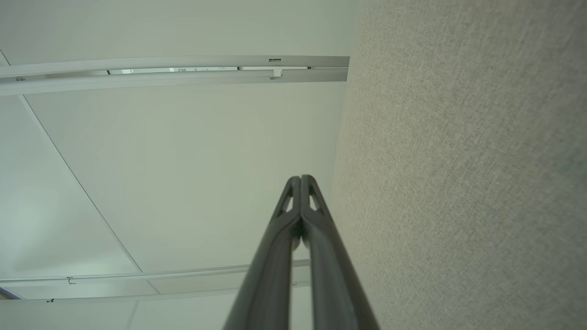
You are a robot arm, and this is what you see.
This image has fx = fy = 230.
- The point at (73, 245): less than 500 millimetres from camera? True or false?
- false
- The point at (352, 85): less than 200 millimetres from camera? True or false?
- false
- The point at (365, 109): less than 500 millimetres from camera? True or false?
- true
